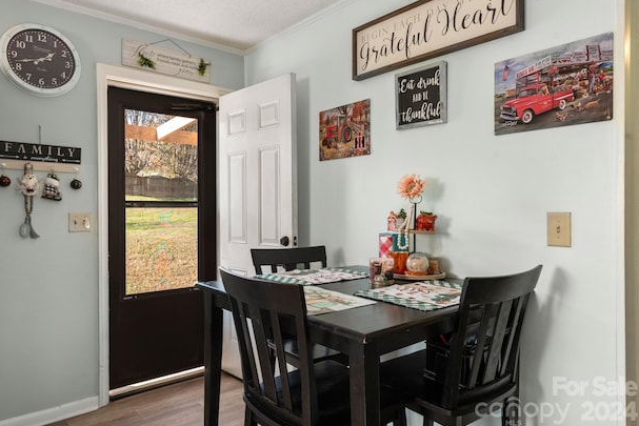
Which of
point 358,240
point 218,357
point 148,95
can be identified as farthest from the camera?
point 148,95

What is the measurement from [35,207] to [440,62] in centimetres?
221

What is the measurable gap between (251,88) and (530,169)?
178 cm

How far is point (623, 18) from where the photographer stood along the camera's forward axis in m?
1.44

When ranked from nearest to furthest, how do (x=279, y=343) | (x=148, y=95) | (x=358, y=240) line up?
1. (x=279, y=343)
2. (x=358, y=240)
3. (x=148, y=95)

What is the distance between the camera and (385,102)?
220 centimetres

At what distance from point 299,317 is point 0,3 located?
2366mm

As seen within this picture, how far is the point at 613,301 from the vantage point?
1.46m

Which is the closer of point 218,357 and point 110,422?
point 218,357

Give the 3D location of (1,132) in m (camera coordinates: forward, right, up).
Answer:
(2.27, -1.63, 0.42)

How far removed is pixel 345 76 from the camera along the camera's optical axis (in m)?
2.42

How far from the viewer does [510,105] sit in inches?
67.2

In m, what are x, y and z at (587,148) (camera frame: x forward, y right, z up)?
(1.51, 0.93, 0.22)

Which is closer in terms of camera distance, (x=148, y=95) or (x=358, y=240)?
(x=358, y=240)

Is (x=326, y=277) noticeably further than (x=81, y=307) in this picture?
No

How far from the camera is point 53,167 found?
95.3 inches

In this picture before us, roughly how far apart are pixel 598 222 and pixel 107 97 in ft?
8.87

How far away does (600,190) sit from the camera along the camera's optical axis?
1481mm

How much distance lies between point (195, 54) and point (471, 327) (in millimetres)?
2470

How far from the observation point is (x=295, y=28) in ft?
8.95

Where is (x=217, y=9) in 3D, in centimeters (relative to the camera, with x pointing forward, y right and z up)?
(251, -58, 116)

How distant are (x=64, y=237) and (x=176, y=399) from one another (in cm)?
118

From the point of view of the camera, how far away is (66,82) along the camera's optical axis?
2.45 meters
